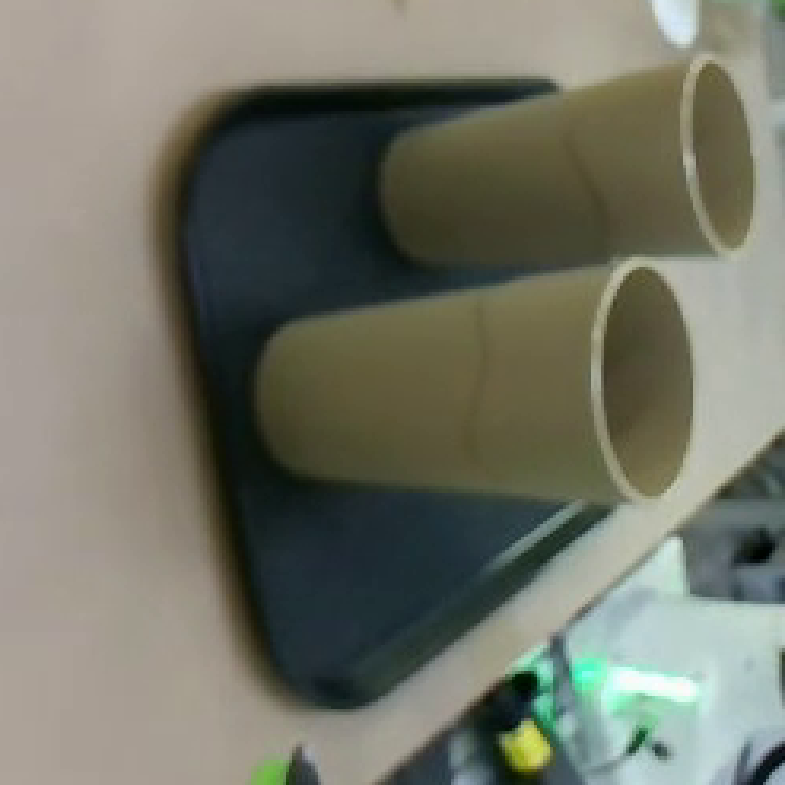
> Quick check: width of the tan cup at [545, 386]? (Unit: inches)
2.8 in.
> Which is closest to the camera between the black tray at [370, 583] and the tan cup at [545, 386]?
The tan cup.
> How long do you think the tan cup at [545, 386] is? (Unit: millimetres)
168 mm.
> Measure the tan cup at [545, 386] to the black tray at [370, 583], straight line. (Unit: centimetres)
18.4 cm.
